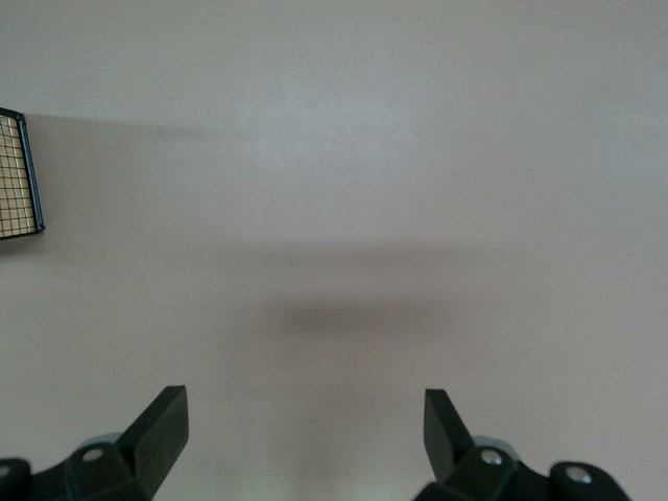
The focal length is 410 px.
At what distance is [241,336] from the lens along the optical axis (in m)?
0.573

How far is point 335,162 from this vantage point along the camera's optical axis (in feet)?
1.745

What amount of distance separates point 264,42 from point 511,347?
533 mm

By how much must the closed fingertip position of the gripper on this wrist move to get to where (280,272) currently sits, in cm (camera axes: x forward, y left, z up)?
(39.3, 6.7, 3.1)

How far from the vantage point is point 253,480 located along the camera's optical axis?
0.614m

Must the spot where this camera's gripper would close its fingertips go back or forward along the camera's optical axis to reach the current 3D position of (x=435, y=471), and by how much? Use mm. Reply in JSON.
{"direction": "back", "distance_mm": 24}

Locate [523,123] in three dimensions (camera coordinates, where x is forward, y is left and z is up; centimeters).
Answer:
(52.4, -24.4, 16.8)

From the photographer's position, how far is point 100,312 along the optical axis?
0.567 metres

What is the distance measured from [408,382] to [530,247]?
0.257 m

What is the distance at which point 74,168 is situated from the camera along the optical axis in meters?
0.532

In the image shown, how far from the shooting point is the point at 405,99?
518 mm

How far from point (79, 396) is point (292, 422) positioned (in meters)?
0.316

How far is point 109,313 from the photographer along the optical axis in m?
0.567

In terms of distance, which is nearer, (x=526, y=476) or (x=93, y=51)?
(x=526, y=476)

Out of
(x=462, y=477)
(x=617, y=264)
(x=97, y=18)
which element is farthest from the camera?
(x=617, y=264)

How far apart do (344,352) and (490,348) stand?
209 millimetres

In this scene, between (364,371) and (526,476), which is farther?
(364,371)

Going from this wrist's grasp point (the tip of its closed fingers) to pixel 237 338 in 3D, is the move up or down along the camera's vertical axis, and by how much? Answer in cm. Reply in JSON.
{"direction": "down", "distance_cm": 6.3}

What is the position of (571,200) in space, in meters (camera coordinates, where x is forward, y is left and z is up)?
(0.542, -0.318, 0.069)

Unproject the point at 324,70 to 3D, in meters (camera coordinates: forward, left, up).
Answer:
(0.512, 0.016, 0.231)

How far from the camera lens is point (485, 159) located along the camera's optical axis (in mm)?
532

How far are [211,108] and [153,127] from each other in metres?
0.080

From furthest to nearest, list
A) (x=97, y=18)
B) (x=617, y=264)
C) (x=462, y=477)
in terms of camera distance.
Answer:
(x=617, y=264) > (x=97, y=18) > (x=462, y=477)

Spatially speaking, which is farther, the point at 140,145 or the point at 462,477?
the point at 140,145

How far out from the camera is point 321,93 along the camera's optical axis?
0.517 meters

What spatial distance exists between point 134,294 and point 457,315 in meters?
0.455

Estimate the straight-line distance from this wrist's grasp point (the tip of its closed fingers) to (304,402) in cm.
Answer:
45.8
